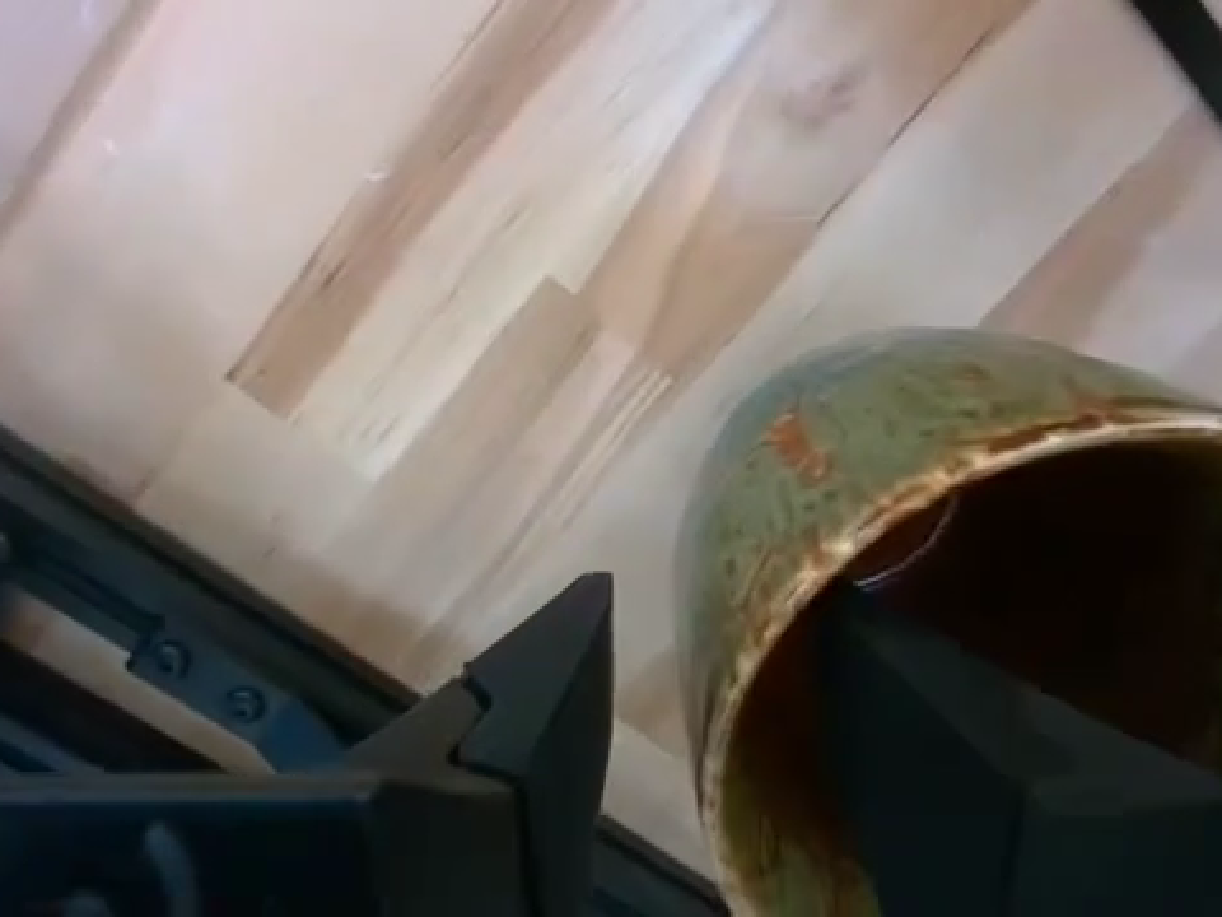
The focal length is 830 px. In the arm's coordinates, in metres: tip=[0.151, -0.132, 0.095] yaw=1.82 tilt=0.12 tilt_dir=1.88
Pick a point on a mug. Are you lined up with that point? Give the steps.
Mug: at (971, 449)
Where the gripper would land: (633, 405)
Gap right in the image ≈ 0.022 m
Gap up in the image ≈ 0.027 m (as if seen from straight overhead; perspective puts the point's pixel below the landing spot)
Image right, in the arm's axes = (cos(yaw), sin(yaw)) = (cos(1.82), sin(1.82)) = (-0.247, 0.969)
Image up, in the arm's axes = (-sin(yaw), cos(yaw)) = (-0.969, -0.247)
Move = gap right · image right + gap up · image up = 0.022 · (-0.247, 0.969) + 0.027 · (-0.969, -0.247) = (-0.032, 0.015) m
Target = tip + move = (0.151, -0.132) + (-0.032, 0.015) = (0.119, -0.117) m
Length of the move = √((-0.032)² + 0.015²) = 0.035 m
Lined up (within 0.02 m)? 0.035 ≥ 0.02, so no
